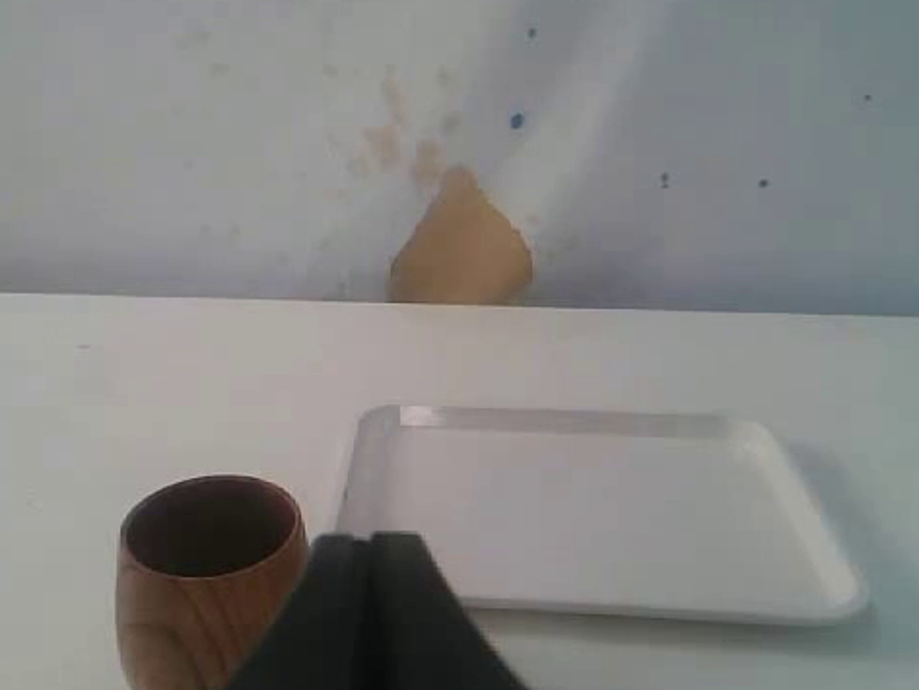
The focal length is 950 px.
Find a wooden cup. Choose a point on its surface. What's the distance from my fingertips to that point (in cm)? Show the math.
Where the fingertips would meet: pixel (364, 586), depth ≈ 12.0 cm
Wooden cup: pixel (208, 589), depth ≈ 31.7 cm
Ahead = object depth - fingertip depth = 31.7 - 12.0 = 19.7 cm
Right of the fingertips ≈ -4.9 cm
Down from the fingertips ≈ 5.4 cm
Straight-line distance = sqrt(ahead^2 + right^2 + down^2) = sqrt(19.7^2 + (-4.9)^2 + 5.4^2) = 21.0 cm
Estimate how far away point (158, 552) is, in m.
0.370
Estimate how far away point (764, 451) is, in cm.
52.8
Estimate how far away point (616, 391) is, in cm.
60.9
